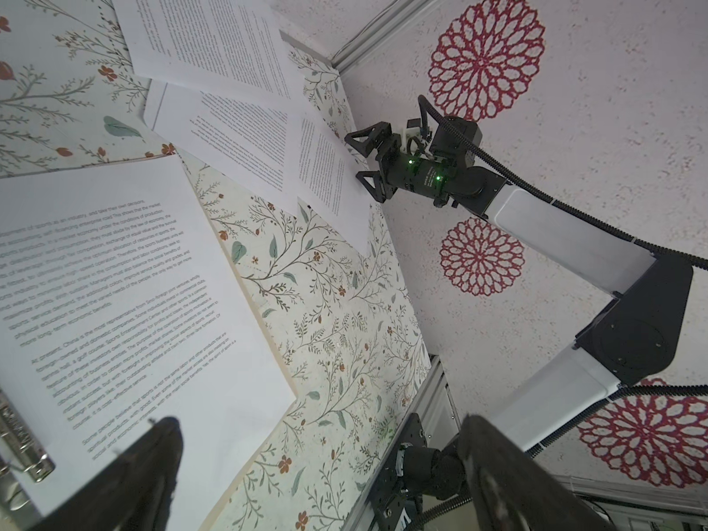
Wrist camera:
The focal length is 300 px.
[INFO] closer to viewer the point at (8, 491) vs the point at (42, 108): The point at (8, 491).
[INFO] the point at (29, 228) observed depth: 195 mm.
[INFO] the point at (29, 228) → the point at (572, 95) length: 783 mm.
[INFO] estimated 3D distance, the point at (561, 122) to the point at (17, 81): 763 mm.
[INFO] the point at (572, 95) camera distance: 578 mm.
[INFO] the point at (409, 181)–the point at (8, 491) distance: 548 mm.
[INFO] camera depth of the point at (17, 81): 209 mm.
